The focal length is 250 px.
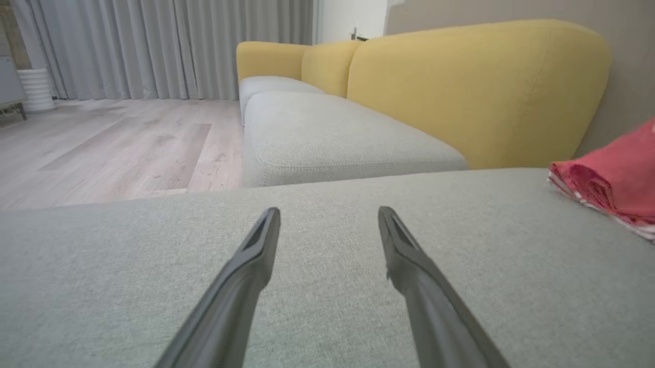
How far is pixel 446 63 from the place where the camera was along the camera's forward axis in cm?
76.4

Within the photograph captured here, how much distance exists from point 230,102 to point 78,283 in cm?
314.6

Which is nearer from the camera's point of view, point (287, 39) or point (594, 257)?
point (594, 257)

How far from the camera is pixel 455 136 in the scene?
0.746 m

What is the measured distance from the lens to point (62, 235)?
0.204 meters

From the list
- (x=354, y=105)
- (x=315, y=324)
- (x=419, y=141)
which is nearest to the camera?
(x=315, y=324)

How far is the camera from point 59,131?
160.7cm

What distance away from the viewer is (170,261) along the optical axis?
185 mm

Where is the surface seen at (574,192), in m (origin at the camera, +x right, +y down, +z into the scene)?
(0.332, -0.003, 0.324)

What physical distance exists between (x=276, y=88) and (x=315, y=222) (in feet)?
5.084

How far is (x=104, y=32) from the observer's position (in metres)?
2.481

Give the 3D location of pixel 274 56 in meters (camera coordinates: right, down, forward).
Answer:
(-0.508, -1.312, 2.340)

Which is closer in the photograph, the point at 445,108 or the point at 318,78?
the point at 445,108

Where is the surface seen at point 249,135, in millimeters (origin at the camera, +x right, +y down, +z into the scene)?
(-222, -170, 713)

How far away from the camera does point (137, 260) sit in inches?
7.21

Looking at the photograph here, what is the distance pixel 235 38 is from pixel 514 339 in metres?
3.534

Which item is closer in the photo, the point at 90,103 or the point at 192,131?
the point at 192,131

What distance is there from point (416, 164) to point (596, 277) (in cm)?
40.3

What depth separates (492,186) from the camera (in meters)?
0.354

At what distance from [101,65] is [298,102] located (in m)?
3.026

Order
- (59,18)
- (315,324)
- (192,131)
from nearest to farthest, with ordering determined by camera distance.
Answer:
1. (315,324)
2. (192,131)
3. (59,18)

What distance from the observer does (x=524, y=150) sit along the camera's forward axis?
621mm

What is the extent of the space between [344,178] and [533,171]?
0.364 meters
